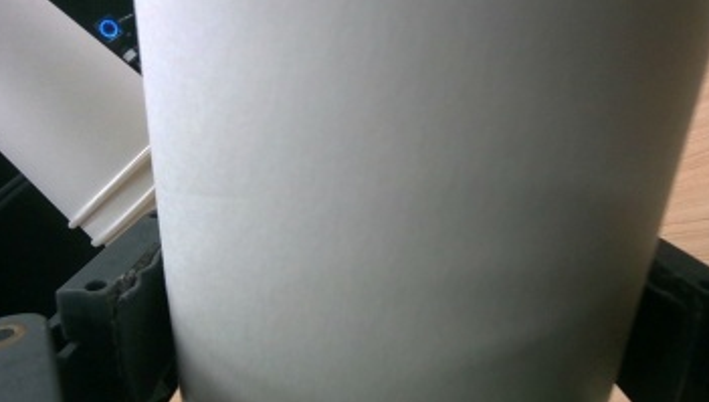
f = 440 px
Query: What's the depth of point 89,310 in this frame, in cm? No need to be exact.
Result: 6 cm.
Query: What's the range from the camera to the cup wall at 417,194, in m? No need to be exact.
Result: 0.05 m.
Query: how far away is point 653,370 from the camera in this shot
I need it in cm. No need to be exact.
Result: 7 cm.
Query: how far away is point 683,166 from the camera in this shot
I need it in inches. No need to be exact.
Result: 11 in.
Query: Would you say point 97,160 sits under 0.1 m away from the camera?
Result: No.
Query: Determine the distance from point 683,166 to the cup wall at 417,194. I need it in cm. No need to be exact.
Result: 32 cm.
